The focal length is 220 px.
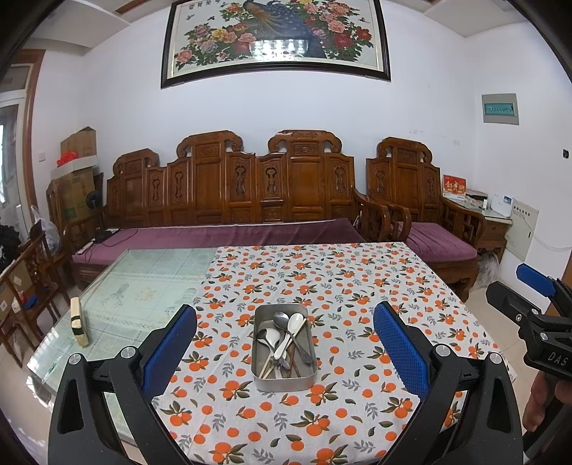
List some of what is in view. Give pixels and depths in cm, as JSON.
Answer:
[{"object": "carved wooden bench", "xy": [250, 186], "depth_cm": 150.3}, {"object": "counter", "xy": [358, 272], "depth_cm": 73.7}, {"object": "orange-print cloth", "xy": [322, 411], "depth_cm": 30.8}, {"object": "metal tray", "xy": [284, 380], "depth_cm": 33.2}, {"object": "utensils", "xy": [293, 331], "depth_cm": 47.9}]

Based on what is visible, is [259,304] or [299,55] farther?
[299,55]

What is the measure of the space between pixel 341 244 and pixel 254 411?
0.75m

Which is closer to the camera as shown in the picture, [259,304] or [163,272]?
[259,304]

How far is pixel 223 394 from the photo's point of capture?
13.33 inches

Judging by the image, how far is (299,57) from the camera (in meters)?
1.19

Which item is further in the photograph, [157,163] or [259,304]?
[157,163]

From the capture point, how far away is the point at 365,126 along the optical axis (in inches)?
55.21

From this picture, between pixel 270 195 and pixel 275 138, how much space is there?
0.42m

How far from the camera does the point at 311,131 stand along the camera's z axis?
1411 mm

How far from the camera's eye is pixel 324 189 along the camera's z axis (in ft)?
4.94

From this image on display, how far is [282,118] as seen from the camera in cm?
139.7

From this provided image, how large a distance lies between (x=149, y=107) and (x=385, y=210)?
1.90 metres

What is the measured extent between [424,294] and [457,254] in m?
0.72

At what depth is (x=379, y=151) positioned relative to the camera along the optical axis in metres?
1.45

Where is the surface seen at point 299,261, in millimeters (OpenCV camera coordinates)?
(49, 67, 811)

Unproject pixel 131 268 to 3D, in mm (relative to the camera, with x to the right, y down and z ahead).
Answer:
(-650, 107, 755)

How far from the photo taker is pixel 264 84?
1288 mm
